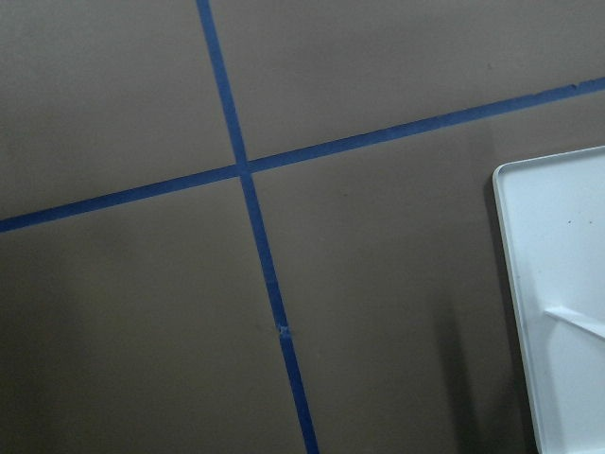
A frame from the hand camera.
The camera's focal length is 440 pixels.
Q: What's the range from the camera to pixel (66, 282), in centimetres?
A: 35.2 centimetres.
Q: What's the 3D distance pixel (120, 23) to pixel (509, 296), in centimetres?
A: 37.3 centimetres.
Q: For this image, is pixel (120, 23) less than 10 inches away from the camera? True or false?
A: False.
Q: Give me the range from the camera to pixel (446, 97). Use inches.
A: 13.4 inches.
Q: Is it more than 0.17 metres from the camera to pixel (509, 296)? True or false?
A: True.
